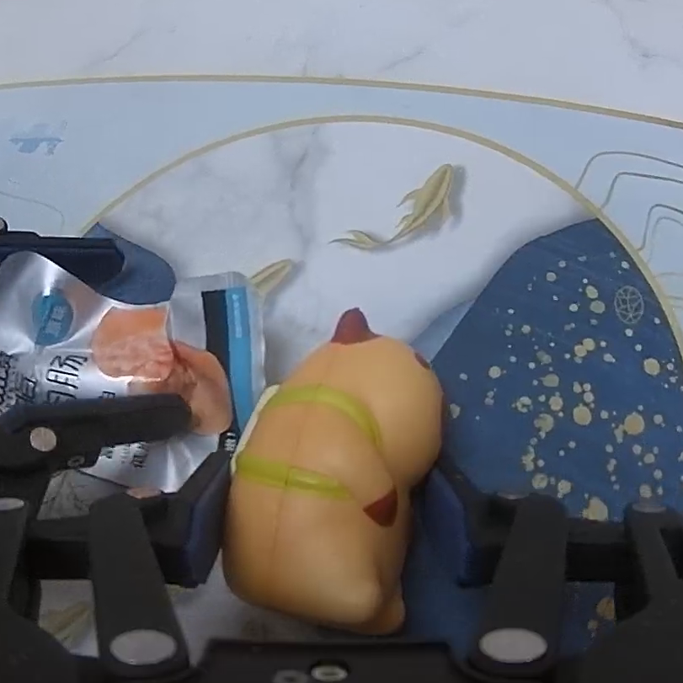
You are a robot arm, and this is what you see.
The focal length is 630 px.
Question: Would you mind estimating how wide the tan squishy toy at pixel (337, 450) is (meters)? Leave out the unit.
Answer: 0.037

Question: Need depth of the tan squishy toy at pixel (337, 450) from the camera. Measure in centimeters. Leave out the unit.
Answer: 12.0

